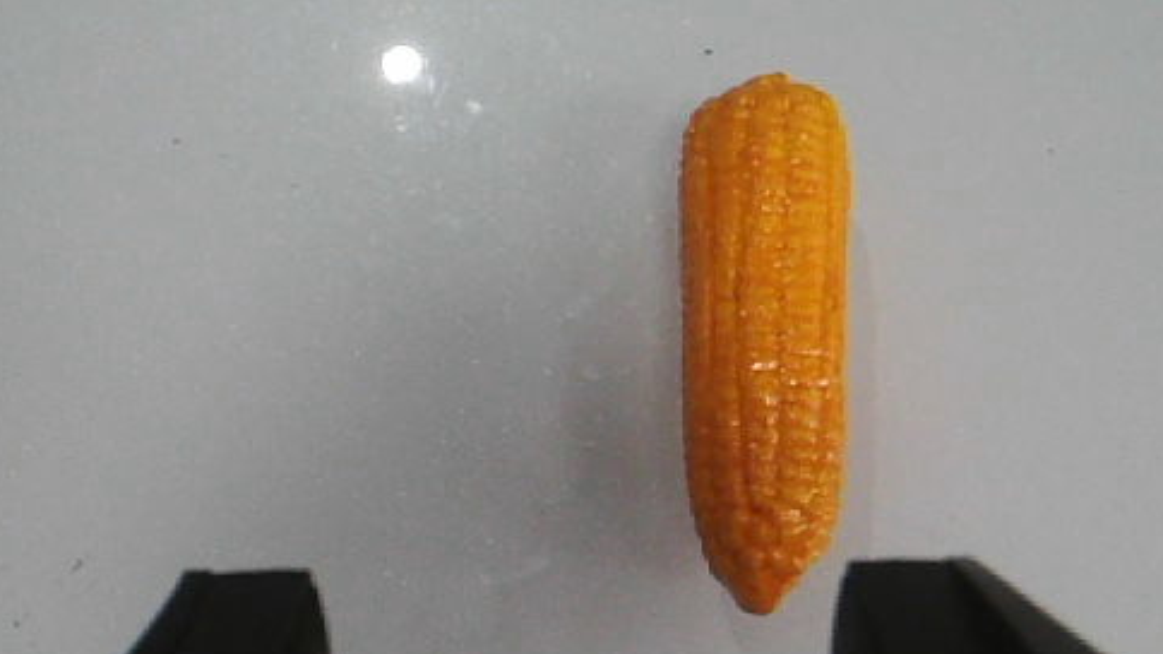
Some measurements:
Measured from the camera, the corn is 29.6cm away.
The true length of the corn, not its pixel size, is 13.5cm.
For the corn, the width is 3.9cm.
